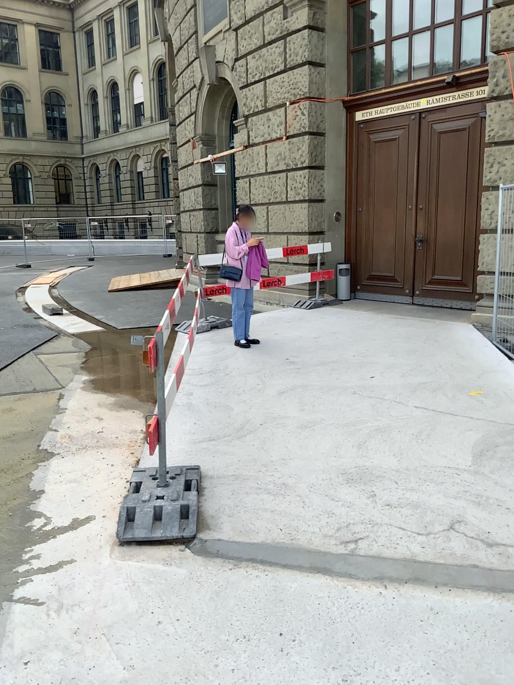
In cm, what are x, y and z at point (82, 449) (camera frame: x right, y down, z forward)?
(-127, 79, 413)

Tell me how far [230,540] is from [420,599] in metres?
0.93

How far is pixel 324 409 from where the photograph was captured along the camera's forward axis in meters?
4.59

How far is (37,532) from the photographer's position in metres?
2.96

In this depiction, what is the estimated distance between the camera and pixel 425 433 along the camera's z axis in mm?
4098

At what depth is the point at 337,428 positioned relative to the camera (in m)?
4.23

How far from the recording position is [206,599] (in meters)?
2.43

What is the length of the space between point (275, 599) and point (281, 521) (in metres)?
0.60

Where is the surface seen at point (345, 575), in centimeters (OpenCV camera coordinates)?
(40, 107, 259)

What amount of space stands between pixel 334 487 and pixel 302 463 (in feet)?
1.22

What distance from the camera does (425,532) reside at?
9.48ft

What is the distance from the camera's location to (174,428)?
430 cm

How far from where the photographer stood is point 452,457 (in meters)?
3.72

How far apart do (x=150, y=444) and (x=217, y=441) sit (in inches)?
38.6

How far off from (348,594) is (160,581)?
83 cm

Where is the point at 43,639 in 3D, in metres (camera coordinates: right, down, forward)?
(-0.83, 1.15, 2.19)

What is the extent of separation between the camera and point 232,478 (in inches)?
137
